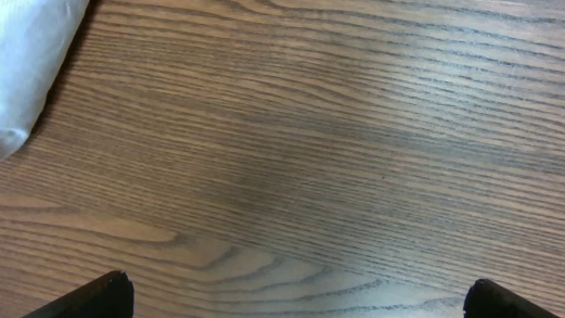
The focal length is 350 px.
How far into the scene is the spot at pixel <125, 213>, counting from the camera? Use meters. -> 0.246 m
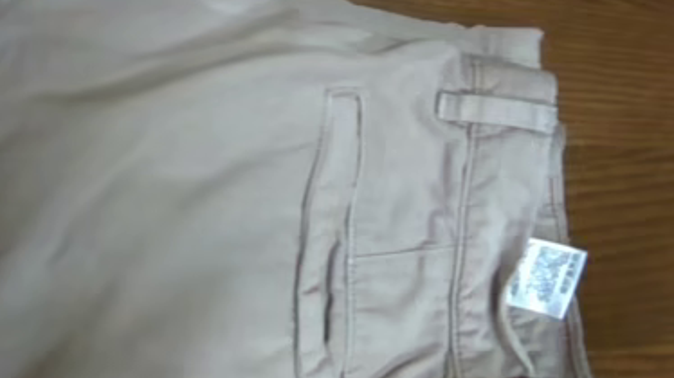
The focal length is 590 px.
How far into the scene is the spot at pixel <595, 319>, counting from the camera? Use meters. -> 0.353 m
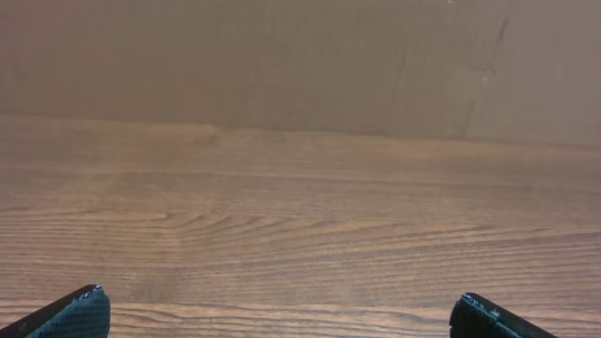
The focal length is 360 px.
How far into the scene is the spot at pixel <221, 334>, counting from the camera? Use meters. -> 0.267 m
